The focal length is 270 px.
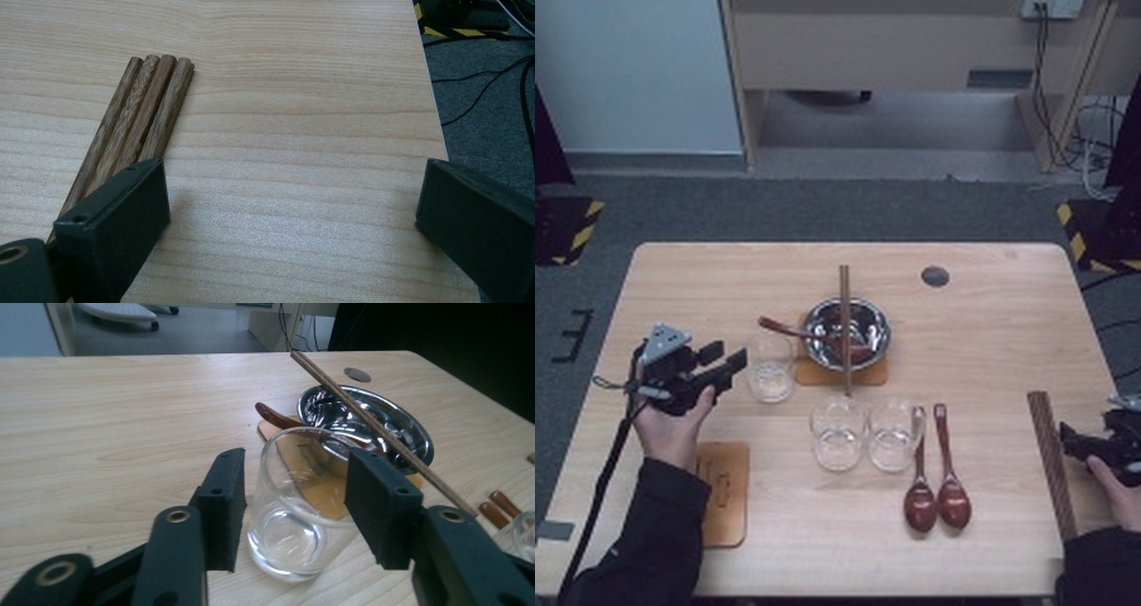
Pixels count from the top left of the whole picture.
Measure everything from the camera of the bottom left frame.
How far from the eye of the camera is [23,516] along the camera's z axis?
0.18 meters

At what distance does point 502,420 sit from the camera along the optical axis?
45.4 cm

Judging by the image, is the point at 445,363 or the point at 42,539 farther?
the point at 445,363

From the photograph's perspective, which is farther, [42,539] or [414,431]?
[414,431]

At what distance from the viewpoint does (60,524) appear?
18.6 centimetres

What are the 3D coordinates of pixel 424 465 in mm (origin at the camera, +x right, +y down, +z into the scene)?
(128, 9, 223)

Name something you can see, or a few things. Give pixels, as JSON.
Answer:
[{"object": "empty clear glass", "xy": [290, 537]}]

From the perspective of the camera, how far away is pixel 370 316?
4.462ft

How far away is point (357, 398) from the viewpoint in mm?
310

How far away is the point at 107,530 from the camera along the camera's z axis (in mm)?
189

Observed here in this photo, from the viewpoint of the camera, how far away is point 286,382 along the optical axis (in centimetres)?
39.4

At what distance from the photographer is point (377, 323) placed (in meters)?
1.41

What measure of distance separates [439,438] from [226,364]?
31.4cm

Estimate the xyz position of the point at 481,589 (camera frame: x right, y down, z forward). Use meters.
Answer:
(0.038, 0.024, 0.048)

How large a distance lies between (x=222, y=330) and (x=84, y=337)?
2.818ft

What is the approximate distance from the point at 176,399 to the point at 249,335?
1867 millimetres

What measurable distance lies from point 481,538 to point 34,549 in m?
0.23

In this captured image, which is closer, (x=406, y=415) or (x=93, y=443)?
(x=93, y=443)
